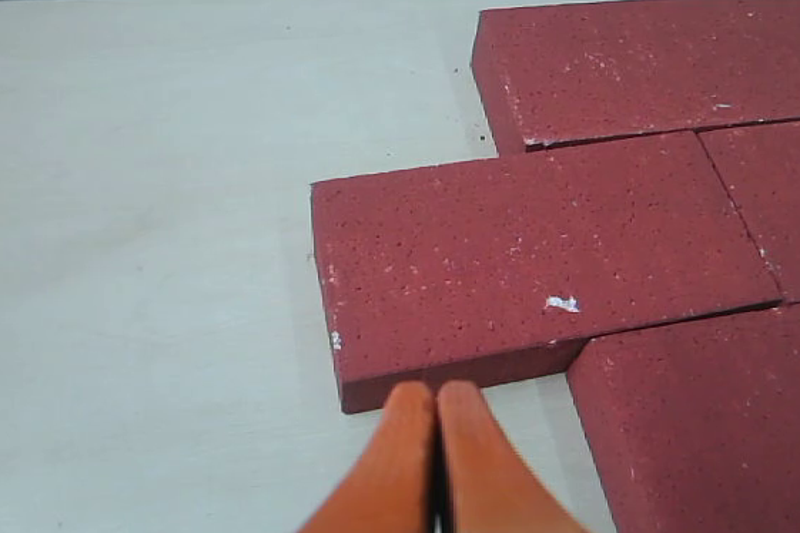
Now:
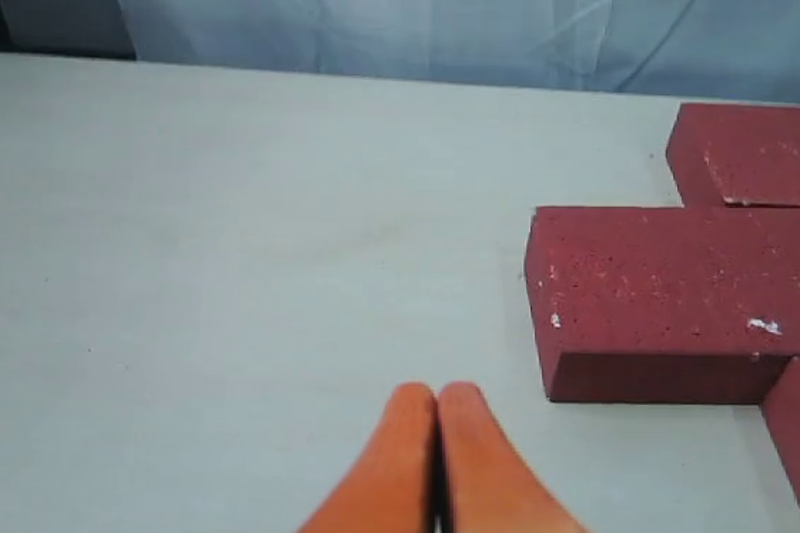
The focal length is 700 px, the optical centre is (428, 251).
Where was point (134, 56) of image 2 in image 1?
out of view
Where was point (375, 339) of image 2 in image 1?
[141, 373]
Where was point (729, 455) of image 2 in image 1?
[535, 440]
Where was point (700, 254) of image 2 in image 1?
[497, 221]
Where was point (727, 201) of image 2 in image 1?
[528, 143]
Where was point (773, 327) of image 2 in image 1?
[571, 303]
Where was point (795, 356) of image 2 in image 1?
[592, 338]
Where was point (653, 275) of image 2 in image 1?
[446, 259]
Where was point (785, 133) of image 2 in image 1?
[592, 40]
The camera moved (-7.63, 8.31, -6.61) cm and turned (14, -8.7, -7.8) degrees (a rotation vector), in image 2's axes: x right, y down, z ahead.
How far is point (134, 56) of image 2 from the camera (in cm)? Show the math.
Match in image 1: out of view, so can't triangulate
Depth by eye ≈ 68.1 cm
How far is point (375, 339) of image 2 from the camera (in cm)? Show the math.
Match in image 1: (141, 373)
Lens distortion: small
Corrected for the turn = (141, 373) rotated by (-14, 8.7, 7.8) degrees = (219, 514)
Shift in y = 514 - 339 = 175 px
Pixels from centre = 514 - 251 = 263 px
Depth = (focal length × move down - pixels from centre × move ahead) / shift = (700 × 8.31 - 263 × (-6.61)) / 175 = (5817 - (-1738.43)) / 175 = 7555.43 / 175 = 43.2 cm
